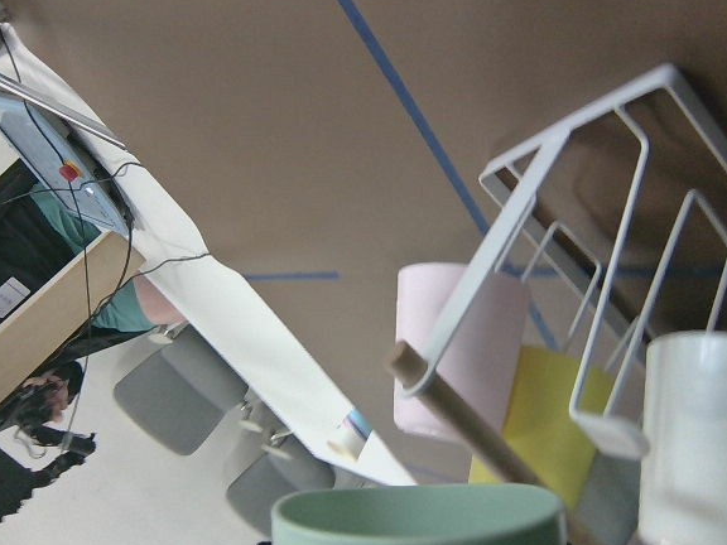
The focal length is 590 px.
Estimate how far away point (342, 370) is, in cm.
77.4
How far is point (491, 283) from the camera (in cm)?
30.4
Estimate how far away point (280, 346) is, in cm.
117.3
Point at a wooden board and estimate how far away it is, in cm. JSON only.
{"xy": [28, 336], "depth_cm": 111.6}
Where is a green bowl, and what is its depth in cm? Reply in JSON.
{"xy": [432, 517], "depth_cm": 17.6}
